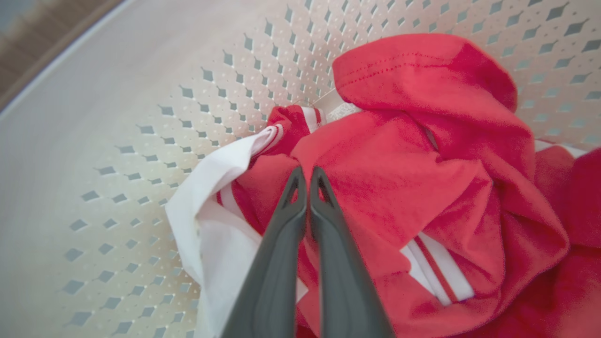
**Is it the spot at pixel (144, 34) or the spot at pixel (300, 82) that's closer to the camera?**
spot at pixel (144, 34)

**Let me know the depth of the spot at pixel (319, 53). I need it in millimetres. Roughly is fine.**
147

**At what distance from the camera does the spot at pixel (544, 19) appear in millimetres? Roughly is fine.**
119

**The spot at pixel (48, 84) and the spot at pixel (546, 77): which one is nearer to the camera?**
spot at pixel (48, 84)

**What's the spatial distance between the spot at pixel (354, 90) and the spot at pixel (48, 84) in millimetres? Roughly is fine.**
134

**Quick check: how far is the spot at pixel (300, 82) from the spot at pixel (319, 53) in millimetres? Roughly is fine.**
23

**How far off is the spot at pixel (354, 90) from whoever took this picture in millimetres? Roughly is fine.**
141

